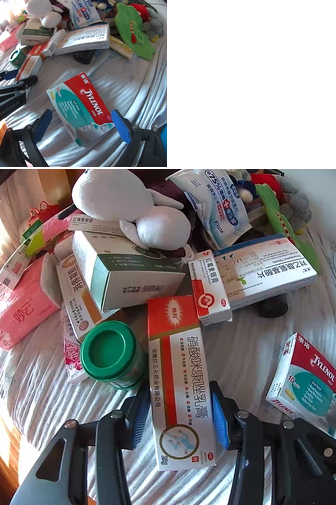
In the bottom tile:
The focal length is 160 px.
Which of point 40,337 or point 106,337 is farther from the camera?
point 40,337

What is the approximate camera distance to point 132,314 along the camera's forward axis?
0.15 metres

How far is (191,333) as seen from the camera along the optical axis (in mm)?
118

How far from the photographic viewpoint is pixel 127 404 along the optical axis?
0.09 meters

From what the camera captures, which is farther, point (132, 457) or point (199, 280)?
point (199, 280)

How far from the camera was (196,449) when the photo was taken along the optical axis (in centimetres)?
8.3

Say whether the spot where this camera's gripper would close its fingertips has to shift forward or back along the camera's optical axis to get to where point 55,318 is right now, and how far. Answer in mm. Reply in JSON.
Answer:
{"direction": "forward", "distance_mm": 23}

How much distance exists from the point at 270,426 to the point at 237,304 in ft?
0.33

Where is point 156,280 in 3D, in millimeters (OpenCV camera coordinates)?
(-9, -43, 115)

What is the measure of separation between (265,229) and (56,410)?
358mm

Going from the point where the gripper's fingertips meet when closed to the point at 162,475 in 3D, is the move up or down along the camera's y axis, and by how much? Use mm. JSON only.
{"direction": "down", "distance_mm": 63}

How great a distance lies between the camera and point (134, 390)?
11.8 cm

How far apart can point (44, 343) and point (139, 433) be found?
14.4cm

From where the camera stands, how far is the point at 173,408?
9.6 cm

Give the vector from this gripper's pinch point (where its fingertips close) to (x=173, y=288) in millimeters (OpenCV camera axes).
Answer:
(-3, -83, 6)

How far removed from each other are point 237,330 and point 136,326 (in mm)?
92

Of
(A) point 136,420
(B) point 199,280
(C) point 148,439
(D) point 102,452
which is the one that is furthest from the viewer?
(B) point 199,280

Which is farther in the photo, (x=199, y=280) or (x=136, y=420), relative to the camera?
(x=199, y=280)

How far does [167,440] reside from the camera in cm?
8.7

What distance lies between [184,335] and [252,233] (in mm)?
198

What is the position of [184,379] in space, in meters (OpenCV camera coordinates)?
(0.011, 0.029, 0.105)

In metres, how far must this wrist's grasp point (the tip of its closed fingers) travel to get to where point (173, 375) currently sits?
0.03

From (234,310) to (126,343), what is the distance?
10.6cm

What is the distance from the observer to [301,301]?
143 millimetres

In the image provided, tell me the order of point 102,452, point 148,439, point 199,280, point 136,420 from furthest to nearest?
point 199,280
point 148,439
point 136,420
point 102,452

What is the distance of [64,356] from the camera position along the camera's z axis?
130 mm

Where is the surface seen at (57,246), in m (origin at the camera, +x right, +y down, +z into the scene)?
(-0.167, -0.136, 0.166)
